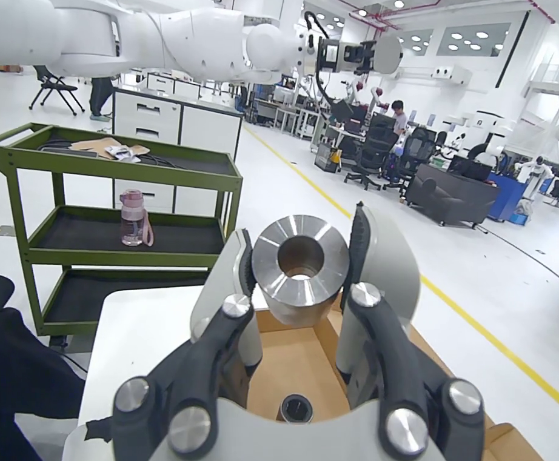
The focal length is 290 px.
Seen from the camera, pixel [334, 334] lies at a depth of 23.0 inches.
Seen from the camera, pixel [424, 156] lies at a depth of 153.9 inches.
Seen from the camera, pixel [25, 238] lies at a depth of 35.5 inches.
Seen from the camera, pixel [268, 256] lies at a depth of 4.6 inches.
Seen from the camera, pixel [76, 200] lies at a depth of 83.8 inches.
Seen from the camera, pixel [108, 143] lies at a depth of 42.6 inches.
